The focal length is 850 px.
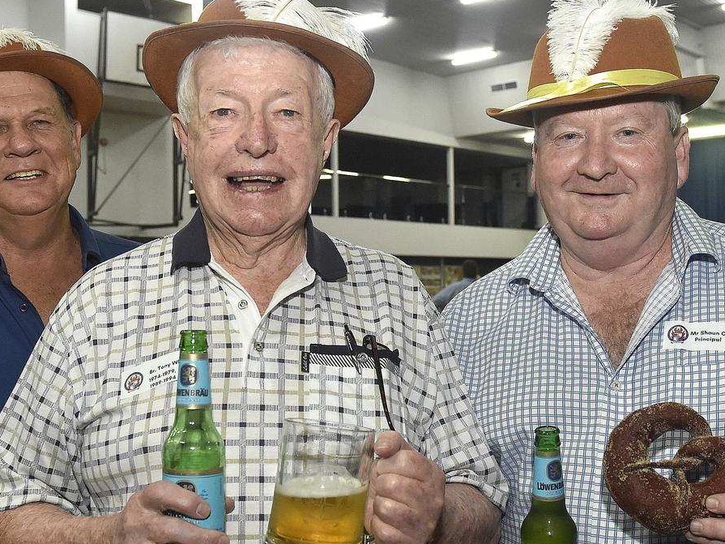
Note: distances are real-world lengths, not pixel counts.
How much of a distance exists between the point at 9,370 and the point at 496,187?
57.6ft

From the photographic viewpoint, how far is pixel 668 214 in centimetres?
219

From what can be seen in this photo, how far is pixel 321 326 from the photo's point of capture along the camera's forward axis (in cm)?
180

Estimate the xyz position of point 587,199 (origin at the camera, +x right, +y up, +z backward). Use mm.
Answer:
(559, 181, -2107)

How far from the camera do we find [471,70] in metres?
17.5

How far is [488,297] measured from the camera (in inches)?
93.8

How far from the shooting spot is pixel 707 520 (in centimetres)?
152

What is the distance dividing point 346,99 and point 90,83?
3.31 ft

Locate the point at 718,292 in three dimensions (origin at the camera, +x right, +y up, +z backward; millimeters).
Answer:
(900, -51, -2142)

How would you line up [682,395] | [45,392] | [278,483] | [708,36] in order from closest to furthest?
[278,483] < [45,392] < [682,395] < [708,36]

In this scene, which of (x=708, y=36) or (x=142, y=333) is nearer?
(x=142, y=333)

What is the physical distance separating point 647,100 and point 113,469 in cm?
154

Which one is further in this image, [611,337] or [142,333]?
[611,337]

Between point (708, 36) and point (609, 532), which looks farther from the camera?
point (708, 36)

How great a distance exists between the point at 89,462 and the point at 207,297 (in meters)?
0.40

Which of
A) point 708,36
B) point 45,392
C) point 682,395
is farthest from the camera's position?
point 708,36

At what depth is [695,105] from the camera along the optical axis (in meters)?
2.28

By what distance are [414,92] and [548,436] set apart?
643 inches

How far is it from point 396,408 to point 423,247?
1516 centimetres

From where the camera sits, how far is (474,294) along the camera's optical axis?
7.93ft

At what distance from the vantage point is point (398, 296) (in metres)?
1.92

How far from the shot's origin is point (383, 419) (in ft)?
5.67

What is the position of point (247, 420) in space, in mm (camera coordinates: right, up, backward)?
(-225, -291, -1664)
